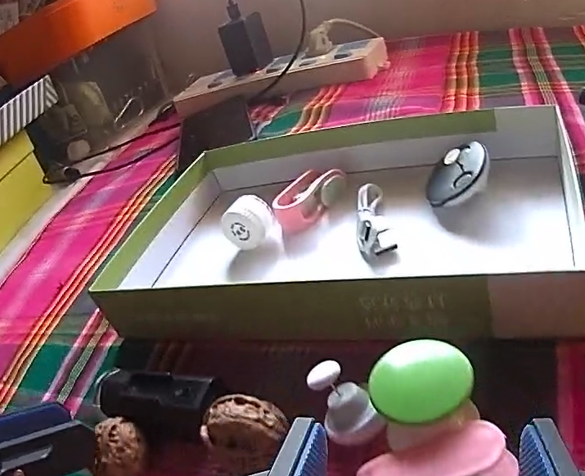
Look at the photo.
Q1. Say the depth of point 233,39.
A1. Point 233,39 has a depth from the camera of 54.5 centimeters.

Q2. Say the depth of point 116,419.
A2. Point 116,419 has a depth from the camera of 19.8 centimeters.

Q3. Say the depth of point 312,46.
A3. Point 312,46 has a depth from the camera of 53.2 centimeters.

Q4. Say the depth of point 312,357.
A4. Point 312,357 has a depth from the camera of 21.1 centimeters.

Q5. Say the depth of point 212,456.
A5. Point 212,456 has a depth from the camera of 17.3 centimeters.

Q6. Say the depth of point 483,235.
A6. Point 483,235 has a depth from the camera of 23.4 centimeters.

